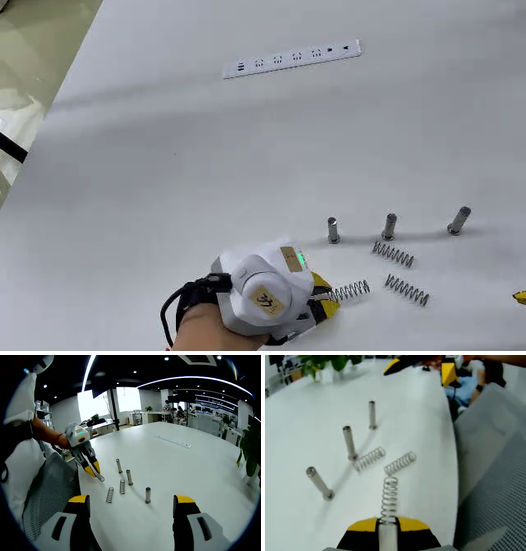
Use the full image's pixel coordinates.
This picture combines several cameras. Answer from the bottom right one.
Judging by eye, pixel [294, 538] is 0.097 metres from the camera.
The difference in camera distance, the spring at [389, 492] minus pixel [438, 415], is -0.160 metres.
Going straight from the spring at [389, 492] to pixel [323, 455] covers 0.132 metres.
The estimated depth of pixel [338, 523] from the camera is 0.128 metres.
